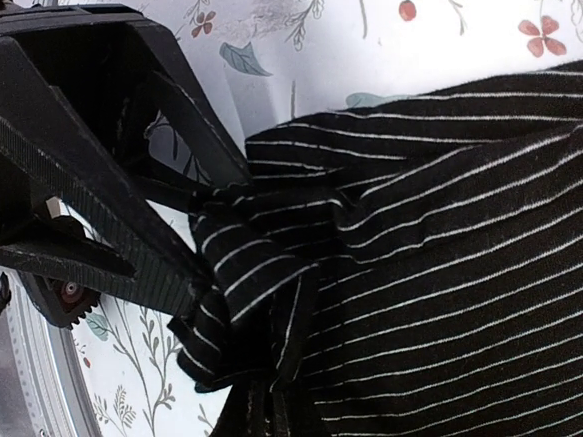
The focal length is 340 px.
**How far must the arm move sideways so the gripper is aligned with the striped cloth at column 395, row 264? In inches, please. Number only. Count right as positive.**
+1.3

